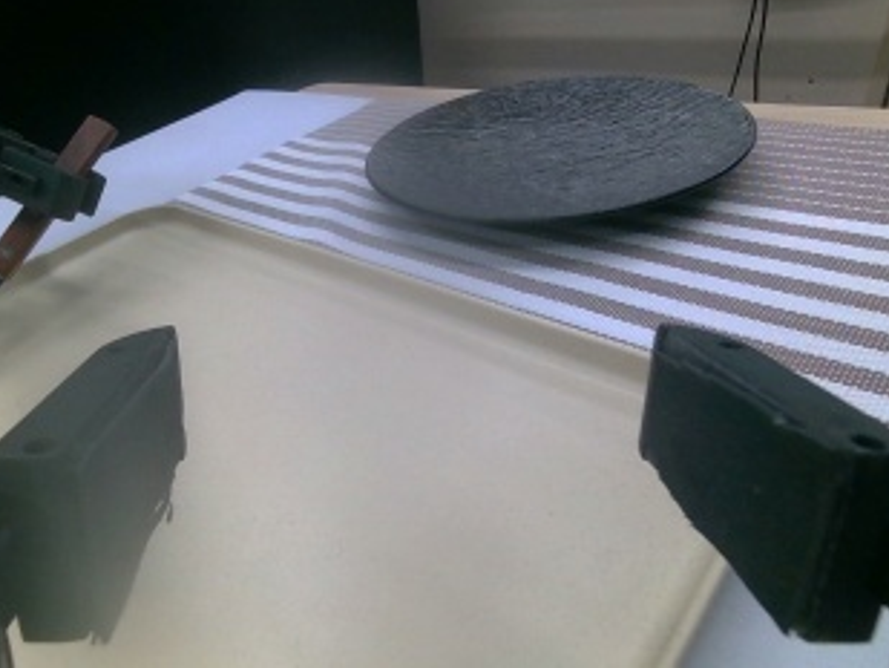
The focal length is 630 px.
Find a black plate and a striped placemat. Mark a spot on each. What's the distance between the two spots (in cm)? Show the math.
Black plate: at (545, 151), depth ≈ 37.6 cm
Striped placemat: at (804, 257), depth ≈ 25.4 cm
Gap in the image plane ≈ 10.3 cm
Depth gap = 37.6 - 25.4 = 12.2 cm
Straight-line distance = √(gap in the image plane² + depth gap²) = √(10.3² + 12.2²) = 16.0 cm
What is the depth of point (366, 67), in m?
1.32
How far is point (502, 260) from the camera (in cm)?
29.6
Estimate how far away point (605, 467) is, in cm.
18.5
